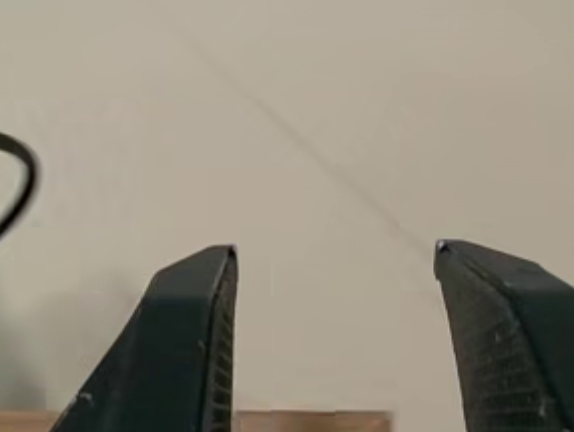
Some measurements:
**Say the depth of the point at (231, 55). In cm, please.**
Approximately 48.5 cm.

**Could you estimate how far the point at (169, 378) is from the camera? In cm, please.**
Close to 6.9 cm.

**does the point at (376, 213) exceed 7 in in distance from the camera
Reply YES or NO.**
YES.

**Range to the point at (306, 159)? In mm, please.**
I'd say 390 mm.

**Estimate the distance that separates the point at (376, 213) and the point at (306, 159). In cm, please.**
Approximately 5.5 cm.

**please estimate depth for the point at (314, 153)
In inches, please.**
15.5 in from the camera.

